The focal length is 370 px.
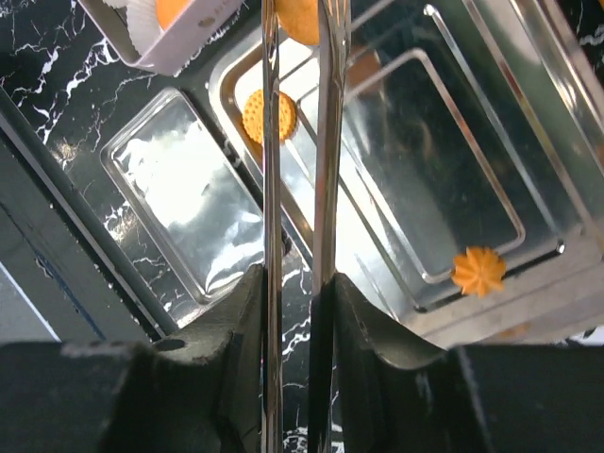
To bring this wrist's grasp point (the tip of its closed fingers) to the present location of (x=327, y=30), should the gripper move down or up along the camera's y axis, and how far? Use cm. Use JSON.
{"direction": "up", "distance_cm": 8.6}

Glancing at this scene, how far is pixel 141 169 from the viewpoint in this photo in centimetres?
37.9

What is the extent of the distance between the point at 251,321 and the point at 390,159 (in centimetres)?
24.8

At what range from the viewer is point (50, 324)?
462 mm

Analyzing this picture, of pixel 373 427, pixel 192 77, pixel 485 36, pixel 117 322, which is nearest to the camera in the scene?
pixel 373 427

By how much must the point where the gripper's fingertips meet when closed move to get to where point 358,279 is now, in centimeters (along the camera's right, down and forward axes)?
(5.1, 2.6, 19.5)

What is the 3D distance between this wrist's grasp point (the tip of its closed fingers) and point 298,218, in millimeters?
195

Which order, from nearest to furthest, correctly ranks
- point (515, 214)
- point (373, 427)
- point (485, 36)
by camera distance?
point (373, 427) < point (485, 36) < point (515, 214)

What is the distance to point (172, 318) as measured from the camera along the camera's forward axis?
1.365ft

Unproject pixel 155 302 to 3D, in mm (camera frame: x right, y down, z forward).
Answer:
(-172, 82, 420)

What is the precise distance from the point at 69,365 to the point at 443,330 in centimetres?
34.6

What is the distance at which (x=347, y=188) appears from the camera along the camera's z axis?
12.86 inches

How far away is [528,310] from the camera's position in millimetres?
311

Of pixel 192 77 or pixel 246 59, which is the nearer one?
pixel 246 59

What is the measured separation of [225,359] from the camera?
2.57 inches

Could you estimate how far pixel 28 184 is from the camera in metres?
0.421

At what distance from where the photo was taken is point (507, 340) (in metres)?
0.320

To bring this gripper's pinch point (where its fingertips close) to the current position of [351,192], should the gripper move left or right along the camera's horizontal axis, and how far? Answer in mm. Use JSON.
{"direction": "right", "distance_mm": 42}

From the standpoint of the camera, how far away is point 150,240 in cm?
39.6

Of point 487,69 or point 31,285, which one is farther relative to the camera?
point 31,285

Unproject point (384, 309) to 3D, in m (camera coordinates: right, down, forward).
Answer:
(0.073, 0.073, 0.344)

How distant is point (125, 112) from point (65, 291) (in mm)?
232

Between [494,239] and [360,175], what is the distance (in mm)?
124

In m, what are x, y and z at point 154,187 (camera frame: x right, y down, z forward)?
(-0.156, -0.044, 0.379)

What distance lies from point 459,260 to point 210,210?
0.771 feet

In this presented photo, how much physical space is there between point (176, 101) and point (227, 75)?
6.2cm

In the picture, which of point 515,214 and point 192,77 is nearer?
point 515,214
